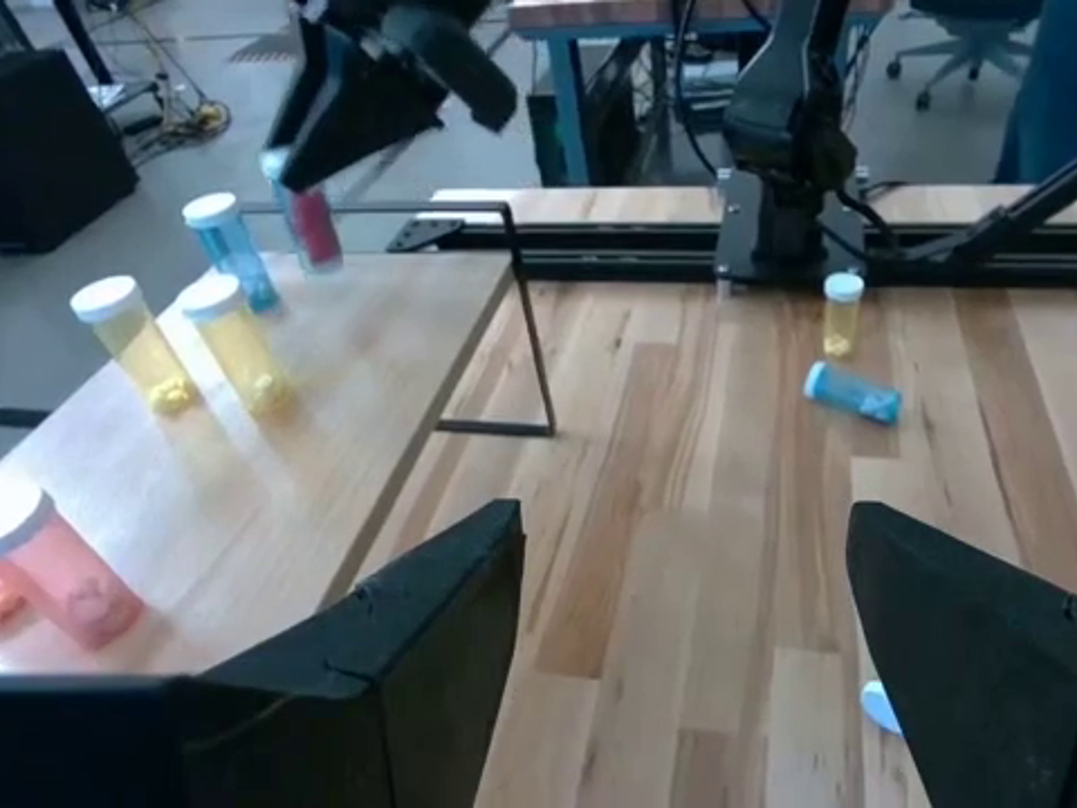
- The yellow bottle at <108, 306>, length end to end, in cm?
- Best guess, 6.7 centimeters.
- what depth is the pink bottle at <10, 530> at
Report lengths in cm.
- The pink bottle at <10, 530> sits about 21.9 centimeters away.
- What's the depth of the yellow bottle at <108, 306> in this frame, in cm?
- Maybe 31.4 centimeters.
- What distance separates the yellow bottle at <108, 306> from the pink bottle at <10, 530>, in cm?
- About 13.1 centimeters.
